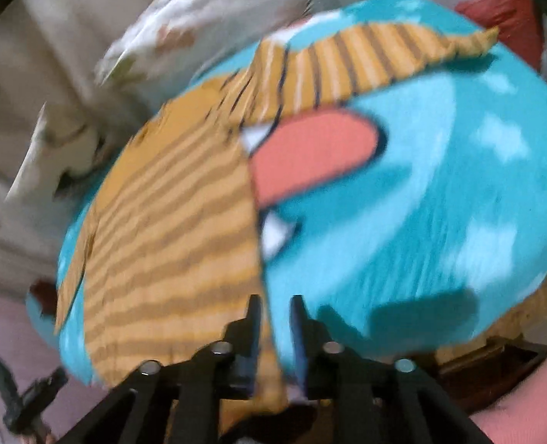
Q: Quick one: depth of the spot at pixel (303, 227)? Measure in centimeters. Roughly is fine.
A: 17 centimeters.
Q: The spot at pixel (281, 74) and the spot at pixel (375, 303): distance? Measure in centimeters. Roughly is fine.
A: 26 centimeters.
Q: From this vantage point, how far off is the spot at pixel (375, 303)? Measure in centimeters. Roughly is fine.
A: 13 centimeters.
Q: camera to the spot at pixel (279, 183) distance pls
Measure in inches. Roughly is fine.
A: 8 inches.
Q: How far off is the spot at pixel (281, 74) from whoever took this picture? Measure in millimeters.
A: 240 millimeters.
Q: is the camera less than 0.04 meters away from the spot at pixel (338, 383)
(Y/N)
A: N.
